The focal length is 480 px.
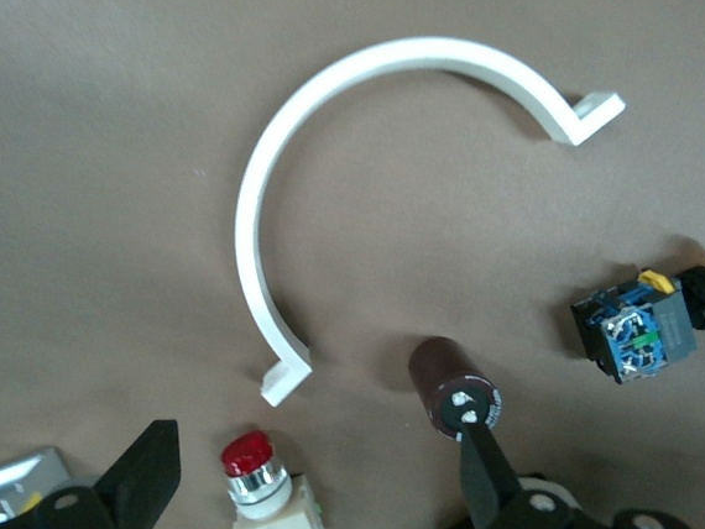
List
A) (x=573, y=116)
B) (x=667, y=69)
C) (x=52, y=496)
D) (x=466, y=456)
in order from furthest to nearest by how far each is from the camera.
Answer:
(x=667, y=69)
(x=573, y=116)
(x=466, y=456)
(x=52, y=496)

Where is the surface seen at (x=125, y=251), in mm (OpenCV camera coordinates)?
(-104, -6, 218)

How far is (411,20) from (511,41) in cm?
4.6

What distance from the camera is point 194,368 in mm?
232

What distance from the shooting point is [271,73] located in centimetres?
20.7

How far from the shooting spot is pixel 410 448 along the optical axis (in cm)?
25.0

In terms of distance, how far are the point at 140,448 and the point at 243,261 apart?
8.6 centimetres

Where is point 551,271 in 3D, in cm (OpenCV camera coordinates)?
(9.8, 0.3, 23.6)

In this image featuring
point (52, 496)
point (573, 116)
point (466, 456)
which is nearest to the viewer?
point (52, 496)

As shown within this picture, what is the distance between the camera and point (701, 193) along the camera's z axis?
0.765ft

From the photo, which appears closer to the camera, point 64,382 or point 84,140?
point 84,140

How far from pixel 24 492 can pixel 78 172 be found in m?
0.144

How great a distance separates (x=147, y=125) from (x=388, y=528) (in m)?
0.237

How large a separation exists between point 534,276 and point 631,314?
0.147 feet

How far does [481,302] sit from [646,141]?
0.108m

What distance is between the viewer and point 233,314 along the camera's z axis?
0.228 m

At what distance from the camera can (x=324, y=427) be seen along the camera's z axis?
0.799 feet

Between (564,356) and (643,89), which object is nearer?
(643,89)

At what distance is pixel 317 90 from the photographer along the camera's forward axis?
187 millimetres

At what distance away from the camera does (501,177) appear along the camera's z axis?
22.4 centimetres

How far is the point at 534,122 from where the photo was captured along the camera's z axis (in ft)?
0.722

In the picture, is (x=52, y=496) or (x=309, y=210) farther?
(x=309, y=210)

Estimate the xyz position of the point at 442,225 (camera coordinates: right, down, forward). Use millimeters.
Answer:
(42, -18, 227)
